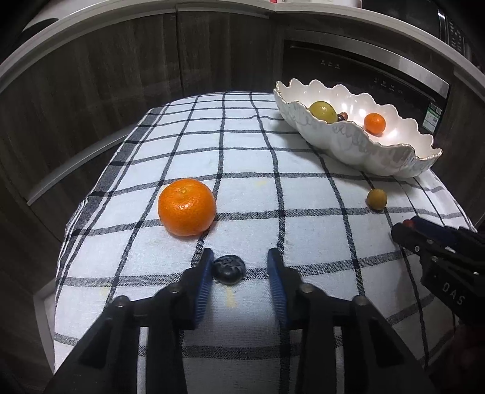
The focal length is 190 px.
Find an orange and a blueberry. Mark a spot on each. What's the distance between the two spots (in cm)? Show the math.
Orange: at (186, 207), depth ≈ 12.1 cm
Blueberry: at (228, 268), depth ≈ 11.0 cm
Offset across the image ≈ 4.7 cm
Depth offset = 12.1 - 11.0 = 1.1 cm
Distance = √(offset across the image² + depth offset²) = √(4.7² + 1.1²) = 4.8 cm
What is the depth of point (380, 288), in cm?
10.2
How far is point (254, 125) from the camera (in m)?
0.28
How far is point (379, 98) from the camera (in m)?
0.37
